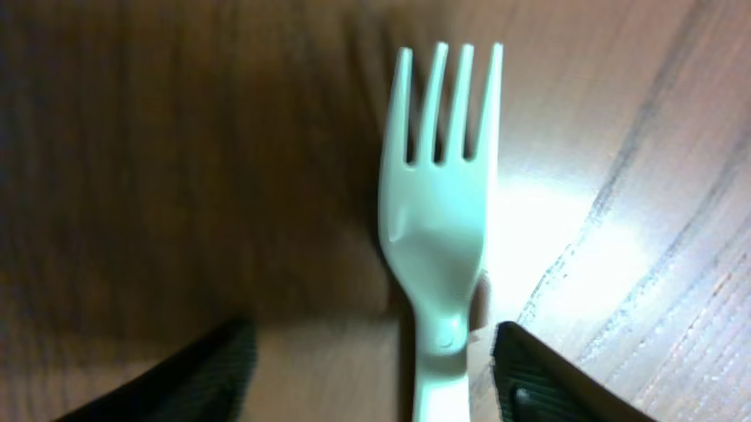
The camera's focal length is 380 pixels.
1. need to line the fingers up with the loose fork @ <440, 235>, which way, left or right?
right
